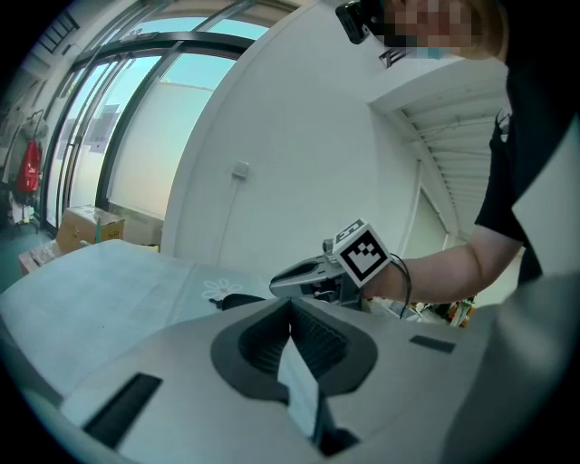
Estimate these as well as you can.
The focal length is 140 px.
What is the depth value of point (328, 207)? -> Its depth is about 1010mm.
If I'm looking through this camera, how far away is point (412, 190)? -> 1406mm or so.
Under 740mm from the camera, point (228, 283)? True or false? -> true
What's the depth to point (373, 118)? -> I'd say 1008mm.
